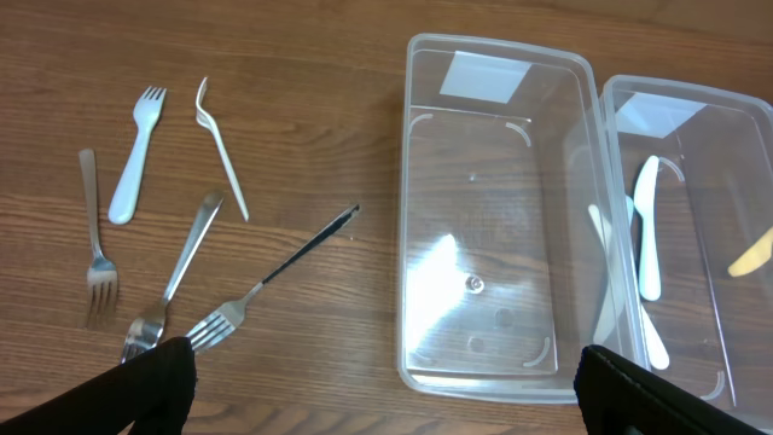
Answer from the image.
Fingertips to the thin white plastic fork @ (205, 120): how far? Give it in cm. Reply in plain English.
From the end effector fingertips to the thin white plastic fork @ (205, 120) it is 39.9 cm.
How far forward, along the gripper's axis, is the metal fork @ (224, 320) from the tips of the jaws? Give it in cm. Reply in plain English.
The metal fork @ (224, 320) lies ahead of the gripper tips, along the gripper axis, by 20.3 cm.
How much lateral travel brings the tool tip in line with the metal fork @ (224, 320)? Give it in cm. Reply in plain English.
To line the gripper up with the metal fork @ (224, 320), it needs to move 14.7 cm to the left.
